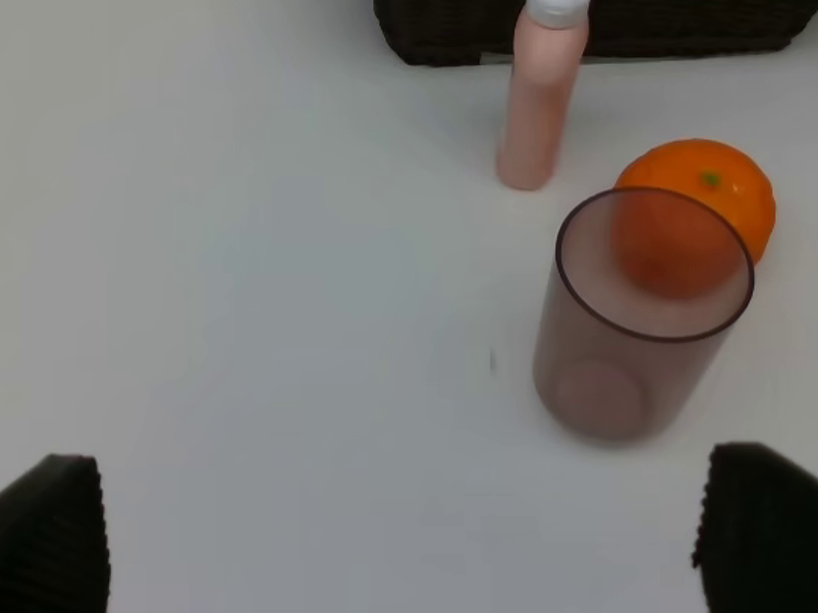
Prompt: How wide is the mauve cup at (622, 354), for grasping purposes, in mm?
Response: 63 mm

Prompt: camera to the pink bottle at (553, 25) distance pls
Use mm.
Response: Its depth is about 412 mm.

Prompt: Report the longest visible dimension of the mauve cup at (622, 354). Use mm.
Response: It's 105 mm long.

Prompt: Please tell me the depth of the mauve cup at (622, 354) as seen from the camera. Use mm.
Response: 328 mm or so.

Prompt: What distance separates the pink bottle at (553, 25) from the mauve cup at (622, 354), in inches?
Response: 6.3 in or so.

